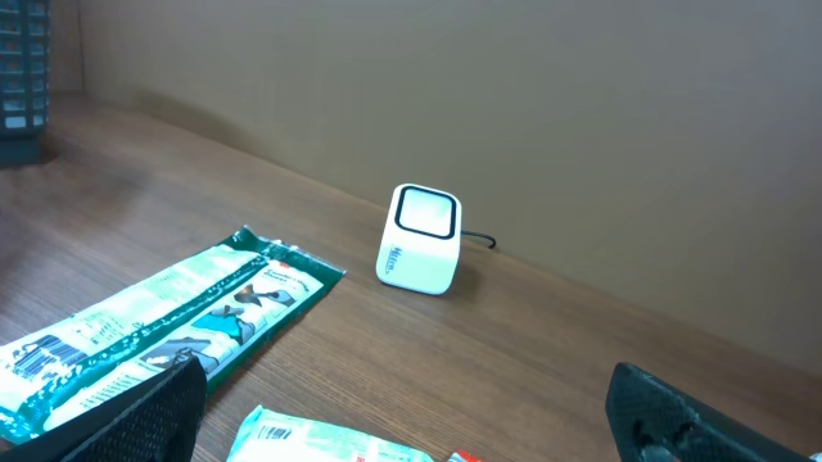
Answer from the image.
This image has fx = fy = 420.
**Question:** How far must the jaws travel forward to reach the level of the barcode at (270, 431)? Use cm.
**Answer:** 11.0 centimetres

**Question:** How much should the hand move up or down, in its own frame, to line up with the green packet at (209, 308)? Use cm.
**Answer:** down: 13.5 centimetres

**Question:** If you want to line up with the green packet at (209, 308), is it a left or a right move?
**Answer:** left

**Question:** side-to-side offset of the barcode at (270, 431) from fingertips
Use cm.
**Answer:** left: 8.6 centimetres

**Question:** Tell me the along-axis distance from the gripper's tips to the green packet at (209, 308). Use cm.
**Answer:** 21.9 centimetres

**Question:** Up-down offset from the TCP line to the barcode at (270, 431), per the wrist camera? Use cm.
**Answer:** down: 15.0 centimetres

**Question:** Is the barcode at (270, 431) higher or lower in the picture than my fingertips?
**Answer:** lower

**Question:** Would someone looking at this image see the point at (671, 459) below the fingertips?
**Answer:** yes

